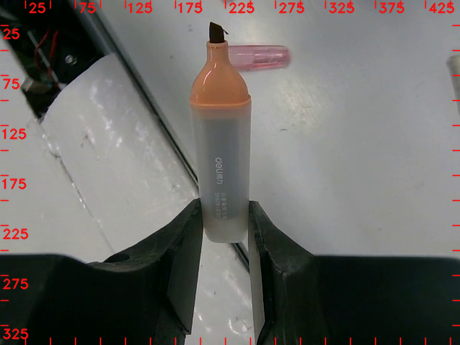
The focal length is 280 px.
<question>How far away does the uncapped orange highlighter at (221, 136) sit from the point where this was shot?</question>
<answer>The uncapped orange highlighter at (221, 136) is at a depth of 109 mm.</answer>
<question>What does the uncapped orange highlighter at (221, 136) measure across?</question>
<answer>Width-wise, the uncapped orange highlighter at (221, 136) comes in at 23 mm.</answer>
